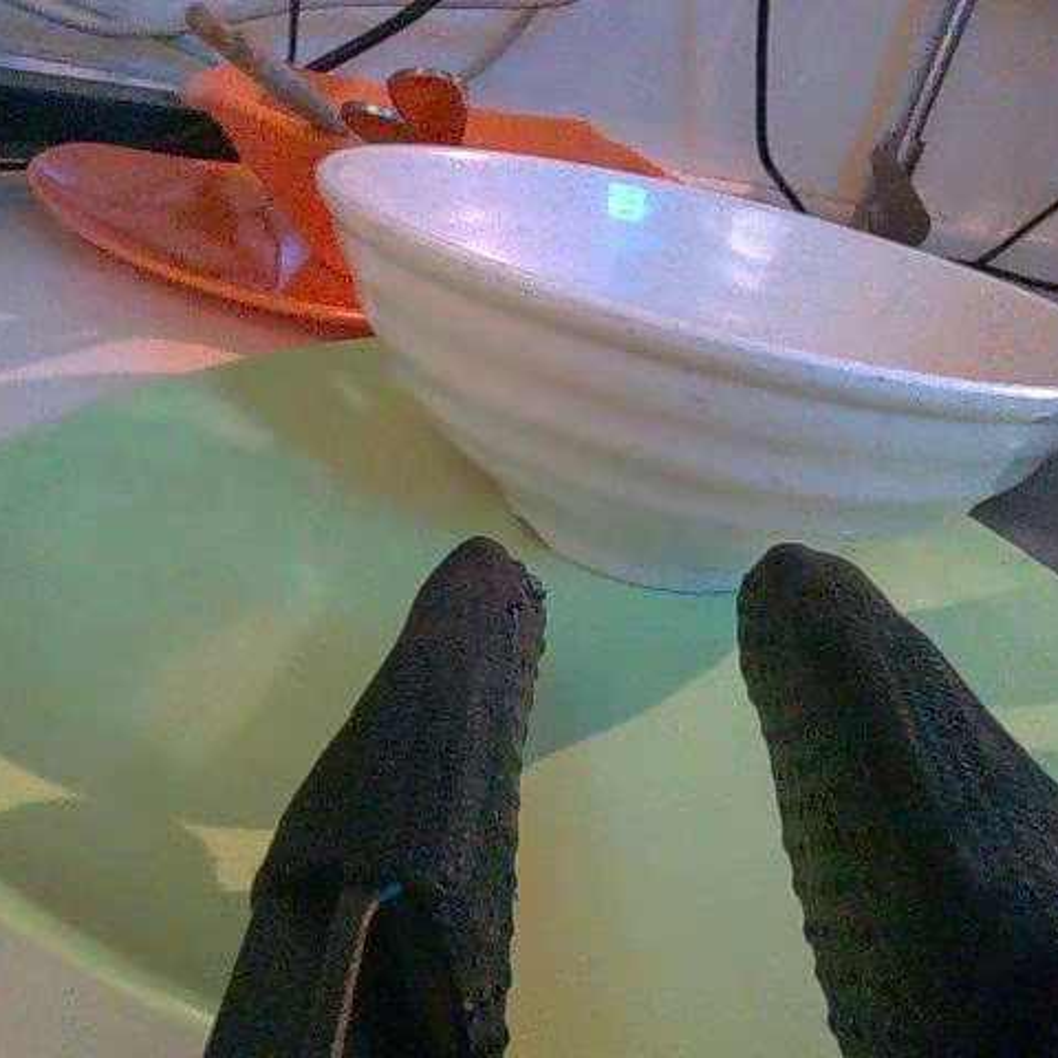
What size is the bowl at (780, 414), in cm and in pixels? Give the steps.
Actual span: about 11.5 cm
Opposite edges: (363, 305), (1024, 479)
Apparent span = sqrt((1024 - 363)^2 + (479 - 305)^2) = 684 px
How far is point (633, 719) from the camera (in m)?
0.16
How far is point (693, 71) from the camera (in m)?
0.55
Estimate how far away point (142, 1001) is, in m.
0.10
